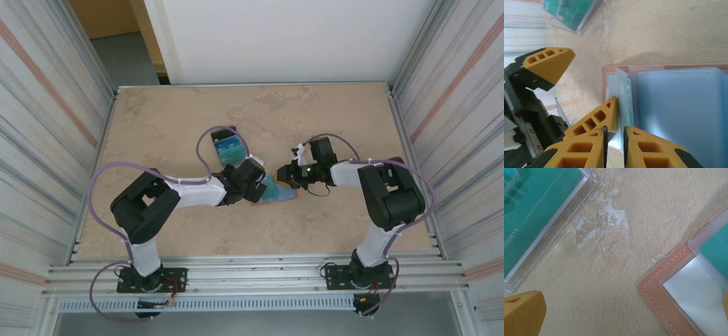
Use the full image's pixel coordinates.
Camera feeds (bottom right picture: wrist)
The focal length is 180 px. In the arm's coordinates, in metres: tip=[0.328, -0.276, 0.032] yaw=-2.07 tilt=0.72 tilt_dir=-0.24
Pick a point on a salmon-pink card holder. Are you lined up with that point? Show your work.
Salmon-pink card holder: pixel (666, 295)
Spot straight below the gripper: (638, 293)
Offset right in the image ≈ 0.016 m
Offset up in the image ≈ 0.000 m
Image right, in the arm's axes = (cos(yaw), sin(yaw)) = (cos(-2.07), sin(-2.07)) = (-0.479, -0.878)
Image up, in the arm's axes = (-sin(yaw), cos(yaw)) = (0.878, -0.479)
Move = offset right × image right + offset up × image up = 0.016 × (-0.479, -0.878) + 0.000 × (0.878, -0.479) = (-0.008, -0.014) m
Goal = tip + move = (0.328, -0.276) + (-0.008, -0.014) = (0.320, -0.290) m
Length of the move = √((-0.008)² + (-0.014)²) = 0.016 m
Lined up (within 0.02 m)? 0.016 < 0.02, so yes
